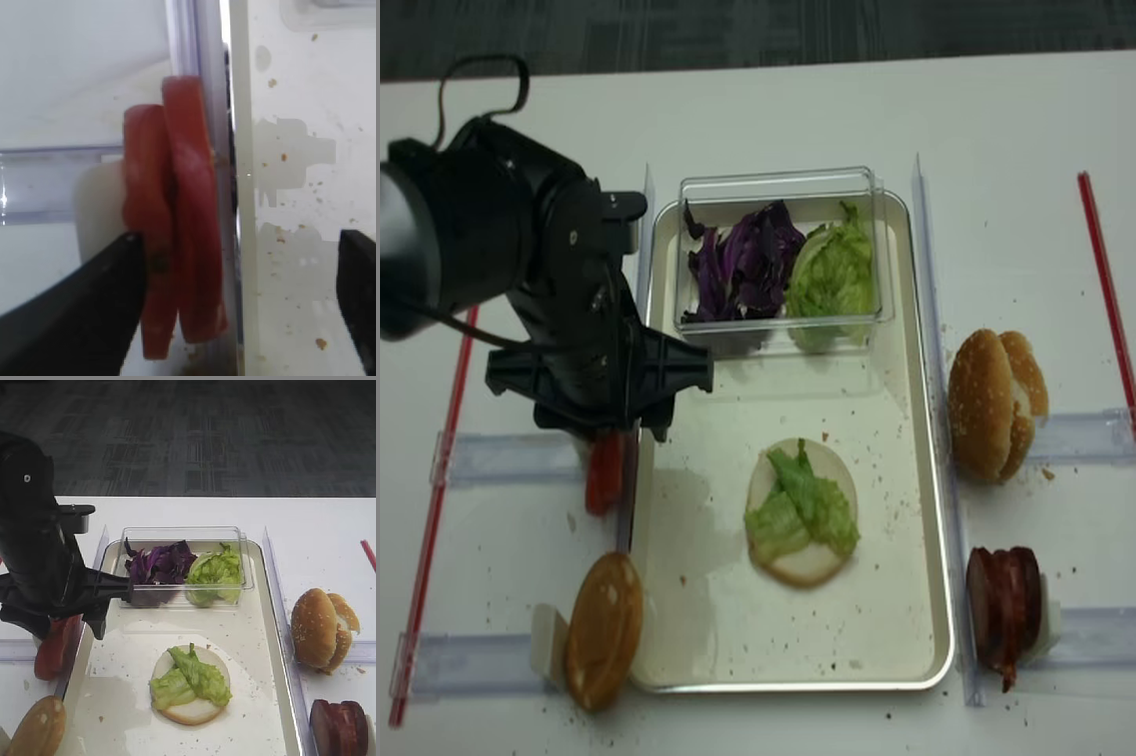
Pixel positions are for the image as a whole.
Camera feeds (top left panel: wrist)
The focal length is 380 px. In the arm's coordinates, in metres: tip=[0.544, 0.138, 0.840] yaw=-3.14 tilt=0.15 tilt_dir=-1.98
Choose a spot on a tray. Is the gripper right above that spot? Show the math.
Tray: pixel (341, 157)
Spot straight below the gripper: (233, 202)
Gap right in the picture ≈ 0.048 m
Gap up in the picture ≈ 0.021 m
Picture right, in the arm's axes = (cos(yaw), sin(yaw)) = (cos(-3.14), sin(-3.14)) = (-1.000, -0.002)
Picture up, in the arm's axes = (-sin(yaw), cos(yaw)) = (0.002, -1.000)
Move = gap right · picture right + gap up · picture up = 0.048 · (-1.000, -0.002) + 0.021 · (0.002, -1.000) = (-0.048, -0.021) m
Target = tip + move = (0.544, 0.138) + (-0.048, -0.021) = (0.496, 0.117) m
Length of the move = √((-0.048)² + (-0.021)²) = 0.052 m
Lined up (within 0.02 m)? 0.052 ≥ 0.02, so no
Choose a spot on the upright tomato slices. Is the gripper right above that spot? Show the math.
Upright tomato slices: pixel (177, 212)
Spot straight below the gripper: (233, 202)
Gap right in the picture ≈ -0.020 m
Gap up in the picture ≈ 0.015 m (as if seen from straight overhead; perspective puts the point's pixel below the landing spot)
Picture right, in the arm's axes = (cos(yaw), sin(yaw)) = (cos(-3.14), sin(-3.14)) = (-1.000, -0.002)
Picture up, in the arm's axes = (-sin(yaw), cos(yaw)) = (0.002, -1.000)
Move = gap right · picture right + gap up · picture up = -0.020 · (-1.000, -0.002) + 0.015 · (0.002, -1.000) = (0.020, -0.015) m
Target = tip + move = (0.544, 0.138) + (0.020, -0.015) = (0.564, 0.123) m
Length of the move = √(0.020² + (-0.015)²) = 0.025 m
Lined up (within 0.02 m)? 0.025 ≥ 0.02, so no
